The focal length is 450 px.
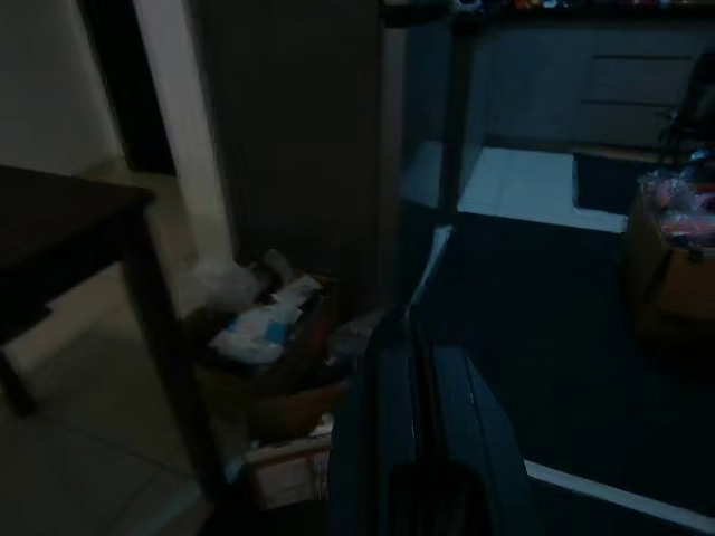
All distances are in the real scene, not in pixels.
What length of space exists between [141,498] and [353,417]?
3.449 feet

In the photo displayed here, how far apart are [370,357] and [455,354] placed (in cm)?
1.8

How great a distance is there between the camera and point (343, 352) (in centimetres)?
123.6

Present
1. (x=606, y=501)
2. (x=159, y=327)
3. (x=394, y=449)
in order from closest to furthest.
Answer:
(x=394, y=449) → (x=159, y=327) → (x=606, y=501)

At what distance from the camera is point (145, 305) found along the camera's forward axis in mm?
639

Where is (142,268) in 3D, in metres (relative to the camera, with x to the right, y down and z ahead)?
(-0.283, 0.008, 0.603)

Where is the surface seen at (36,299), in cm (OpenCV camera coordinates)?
(-32.9, 3.9, 47.0)

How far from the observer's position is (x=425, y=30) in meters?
1.01

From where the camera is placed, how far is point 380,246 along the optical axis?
3.842ft

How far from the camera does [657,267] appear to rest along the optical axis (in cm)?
117.1

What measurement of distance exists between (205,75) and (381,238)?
573mm

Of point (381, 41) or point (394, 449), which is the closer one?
point (394, 449)

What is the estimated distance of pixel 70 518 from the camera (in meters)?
0.89

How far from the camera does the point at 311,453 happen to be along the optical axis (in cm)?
82.4

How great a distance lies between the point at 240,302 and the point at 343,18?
26.53 inches

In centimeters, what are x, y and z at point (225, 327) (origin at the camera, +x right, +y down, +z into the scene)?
(-33.5, 16.6, 116.1)

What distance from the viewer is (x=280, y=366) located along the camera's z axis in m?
1.04

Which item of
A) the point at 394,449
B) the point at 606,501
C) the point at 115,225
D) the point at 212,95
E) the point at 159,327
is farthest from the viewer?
the point at 212,95

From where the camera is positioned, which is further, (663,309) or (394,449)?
(663,309)

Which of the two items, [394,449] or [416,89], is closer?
[394,449]

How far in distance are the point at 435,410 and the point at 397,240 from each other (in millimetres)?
1074

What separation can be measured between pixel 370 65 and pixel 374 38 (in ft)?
0.17

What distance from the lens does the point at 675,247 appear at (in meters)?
1.13
